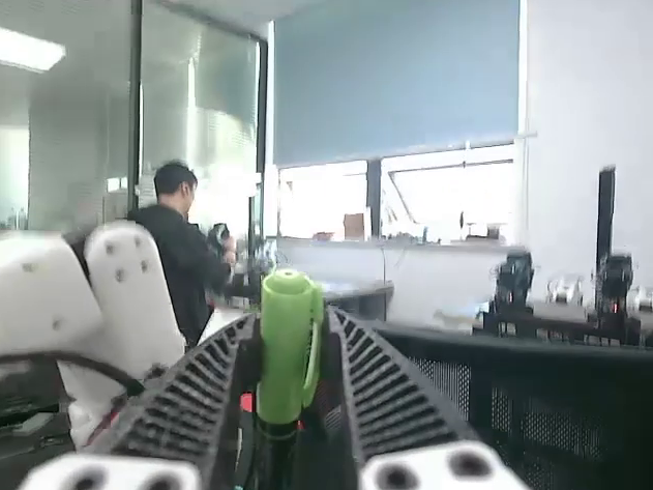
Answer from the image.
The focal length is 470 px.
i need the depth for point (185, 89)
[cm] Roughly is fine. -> 308cm
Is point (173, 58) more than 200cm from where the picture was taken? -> yes
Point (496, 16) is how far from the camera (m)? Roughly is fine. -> 2.29m
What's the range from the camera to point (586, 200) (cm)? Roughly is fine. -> 207cm
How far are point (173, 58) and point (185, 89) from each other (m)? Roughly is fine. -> 0.20m
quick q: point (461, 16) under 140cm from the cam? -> no
